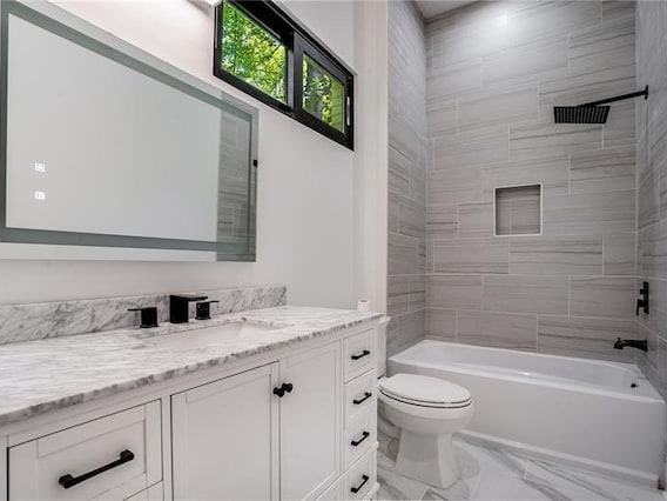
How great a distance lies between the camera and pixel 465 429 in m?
2.26

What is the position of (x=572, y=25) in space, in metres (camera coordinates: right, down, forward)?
(1.78, -1.67, 2.62)

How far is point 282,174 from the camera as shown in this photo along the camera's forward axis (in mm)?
1942

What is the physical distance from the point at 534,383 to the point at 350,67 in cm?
235

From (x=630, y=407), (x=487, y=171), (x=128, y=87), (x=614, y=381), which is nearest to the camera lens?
(x=128, y=87)

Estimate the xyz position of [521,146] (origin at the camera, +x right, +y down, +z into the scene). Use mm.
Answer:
(1468, -808, 2759)

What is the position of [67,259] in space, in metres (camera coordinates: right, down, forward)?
(-0.79, 0.03, 1.11)

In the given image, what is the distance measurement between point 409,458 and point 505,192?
2.09 meters

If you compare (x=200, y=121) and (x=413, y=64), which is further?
(x=413, y=64)

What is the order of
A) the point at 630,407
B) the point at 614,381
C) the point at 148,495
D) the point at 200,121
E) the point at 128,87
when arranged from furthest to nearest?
the point at 614,381
the point at 630,407
the point at 200,121
the point at 128,87
the point at 148,495

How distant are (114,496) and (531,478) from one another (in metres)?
1.97

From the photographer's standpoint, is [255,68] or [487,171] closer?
[255,68]

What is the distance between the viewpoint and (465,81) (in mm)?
3020

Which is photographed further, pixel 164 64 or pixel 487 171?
pixel 487 171

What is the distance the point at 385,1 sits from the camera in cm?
255

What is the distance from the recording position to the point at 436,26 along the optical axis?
10.4ft

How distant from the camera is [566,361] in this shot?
252cm

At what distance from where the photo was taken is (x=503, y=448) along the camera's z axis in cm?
212

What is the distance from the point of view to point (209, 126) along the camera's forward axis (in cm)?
154

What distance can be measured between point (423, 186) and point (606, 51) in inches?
61.8

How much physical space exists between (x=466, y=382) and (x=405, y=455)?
62 cm

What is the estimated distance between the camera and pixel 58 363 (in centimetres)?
80

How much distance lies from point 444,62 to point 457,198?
120cm
